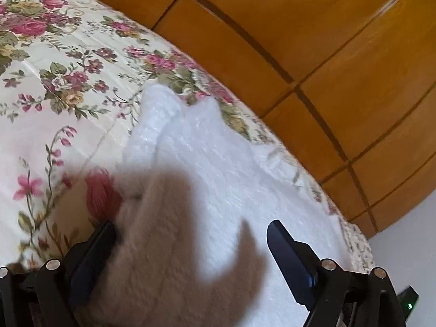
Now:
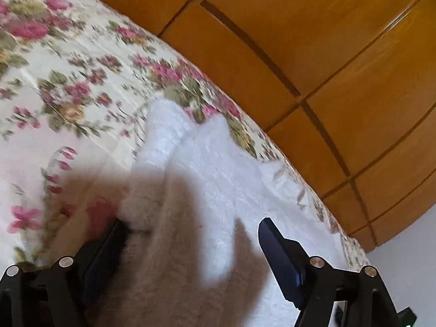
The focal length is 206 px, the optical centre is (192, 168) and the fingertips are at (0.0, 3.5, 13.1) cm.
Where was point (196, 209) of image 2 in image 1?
[187, 176]
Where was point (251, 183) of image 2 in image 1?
[243, 160]
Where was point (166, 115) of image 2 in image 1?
[159, 98]
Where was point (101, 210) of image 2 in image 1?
[99, 180]
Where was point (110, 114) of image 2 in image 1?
[107, 99]
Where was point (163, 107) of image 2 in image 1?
[156, 91]
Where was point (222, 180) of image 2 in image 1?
[212, 153]
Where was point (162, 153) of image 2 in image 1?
[154, 130]
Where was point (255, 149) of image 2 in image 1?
[249, 133]
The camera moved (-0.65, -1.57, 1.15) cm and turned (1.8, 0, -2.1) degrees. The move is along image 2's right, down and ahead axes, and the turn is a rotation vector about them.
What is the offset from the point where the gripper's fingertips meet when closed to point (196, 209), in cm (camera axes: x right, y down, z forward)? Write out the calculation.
In image 1: (187, 176)
Lens distortion: small
Without the rotation = (187, 176) rotated by (-1.8, 0, 2.1) degrees = (187, 182)
Parallax in y = 182 - 209 = -27 px
Pixels from centre = 182 - 168 = 14 px
Depth = (focal length * move down - pixels from centre * move ahead) / parallax = (206 * (-1.57) - 14 * 1.15) / (-27) = (-323.42 - 16.1) / (-27) = -339.52 / (-27) = 12.6 cm
Right of the camera = (x - centre x) * depth / focal length = (196 - 192) * 12.6 / 206 = 0.2 cm
Down from the camera = (y - centre y) * depth / focal length = (209 - 168) * 12.6 / 206 = 2.5 cm
Offset = (right, down, depth) - fingertips = (0.2, 2.5, 12.6) - (0.0, 3.5, 13.1) = (0.2, -1.0, -0.5) cm
Between the fingers? maybe
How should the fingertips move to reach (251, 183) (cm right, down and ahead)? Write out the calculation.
In image 1: (243, 160)
Lens distortion: small
Without the rotation = (243, 160) rotated by (-1.8, 0, 2.1) degrees = (243, 168)
Parallax in y = 168 - 183 = -15 px
Pixels from centre = 168 - 168 = 0 px
Depth = (focal length * move down - pixels from centre * move ahead) / parallax = (206 * (-1.57) - 0 * 1.15) / (-15) = (-323.42 - 0) / (-15) = -323.42 / (-15) = 21.6 cm
Right of the camera ≈ 6.4 cm
Down from the camera ≈ 1.6 cm
Offset = (right, down, depth) - fingertips = (6.4, 1.6, 21.6) - (0.0, 3.5, 13.1) = (6.4, -1.9, 8.5) cm
Between the fingers? no
